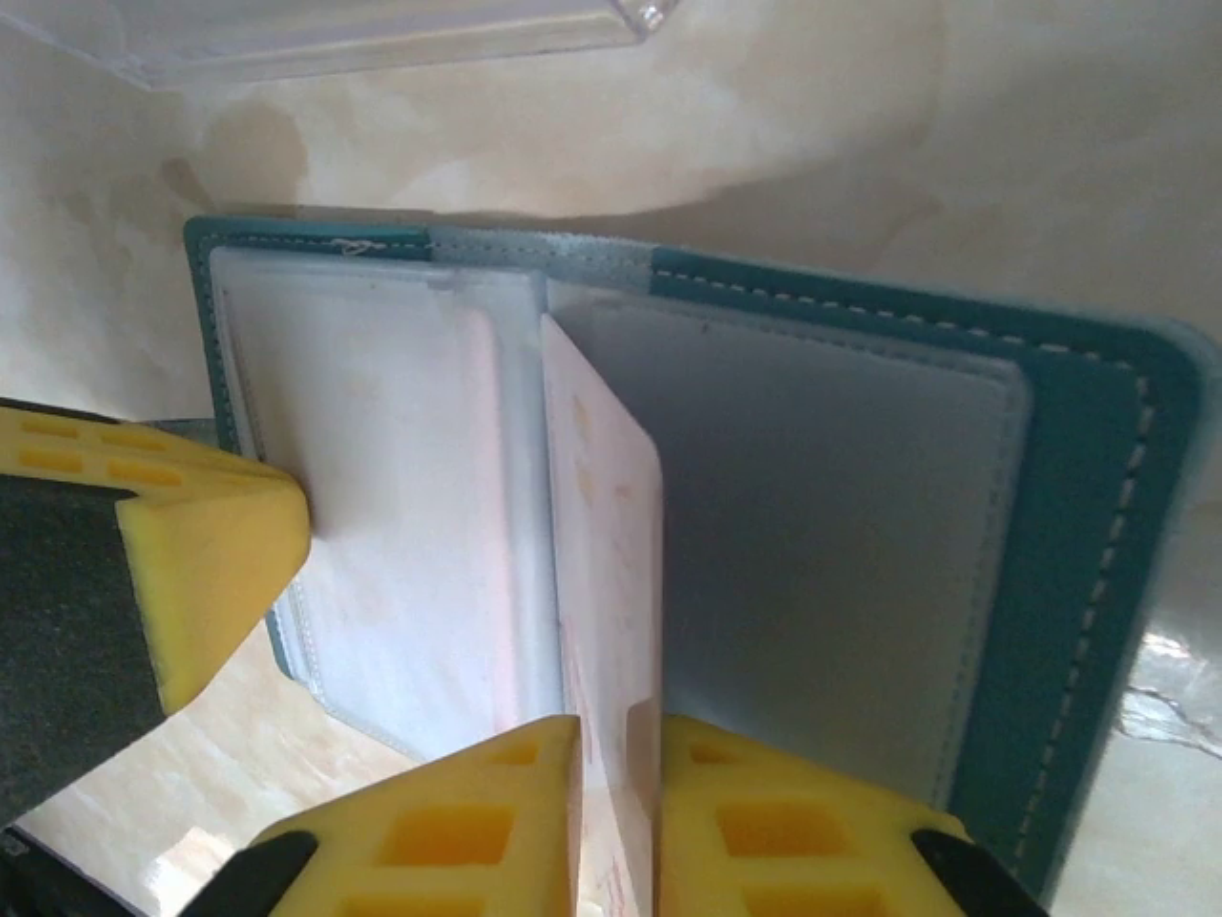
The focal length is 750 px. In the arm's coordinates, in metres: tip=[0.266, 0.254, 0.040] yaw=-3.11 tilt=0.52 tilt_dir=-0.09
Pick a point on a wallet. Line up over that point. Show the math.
Wallet: at (842, 520)
Where the gripper would land: (687, 658)
Offset right in the picture ~ 0.020 m
Offset up in the picture ~ 0.027 m
Picture right, in the arm's axes = (cos(yaw), sin(yaw)) = (cos(-3.11), sin(-3.11)) = (-1.000, -0.032)
Picture up, in the arm's axes = (-sin(yaw), cos(yaw)) = (0.032, -1.000)
Move = offset right * picture right + offset up * picture up = 0.020 * (-1.000, -0.032) + 0.027 * (0.032, -1.000) = (-0.019, -0.028) m
Target = tip + move = (0.266, 0.254) + (-0.019, -0.028) = (0.247, 0.226) m
Distance to move = sqrt((-0.019)**2 + (-0.028)**2) = 0.034 m
Lined up already (within 0.02 m)? 0.034 >= 0.02, so no
